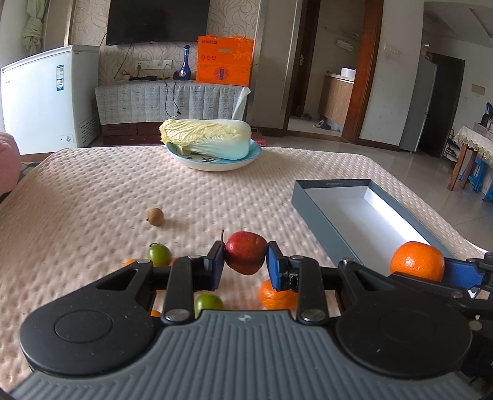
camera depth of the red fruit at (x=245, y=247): 14 cm
